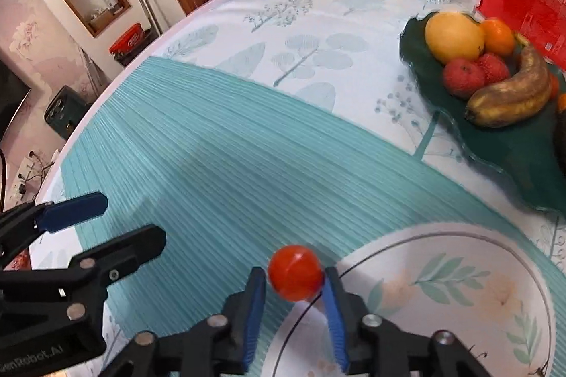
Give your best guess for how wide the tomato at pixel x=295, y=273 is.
2.5 cm
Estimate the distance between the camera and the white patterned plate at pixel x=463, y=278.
11.2 cm
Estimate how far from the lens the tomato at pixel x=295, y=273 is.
10.8 cm
